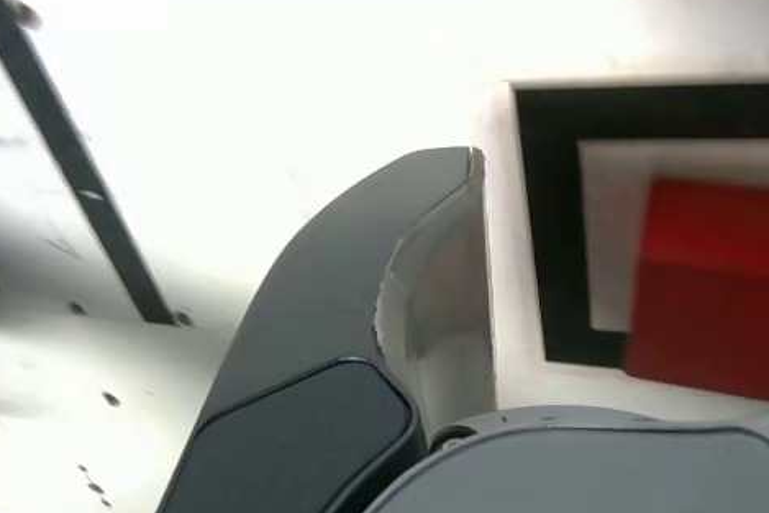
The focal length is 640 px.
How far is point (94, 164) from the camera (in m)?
0.246
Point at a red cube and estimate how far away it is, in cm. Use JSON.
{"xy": [728, 279], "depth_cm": 14.8}
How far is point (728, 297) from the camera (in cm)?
15.0
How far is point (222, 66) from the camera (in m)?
0.204
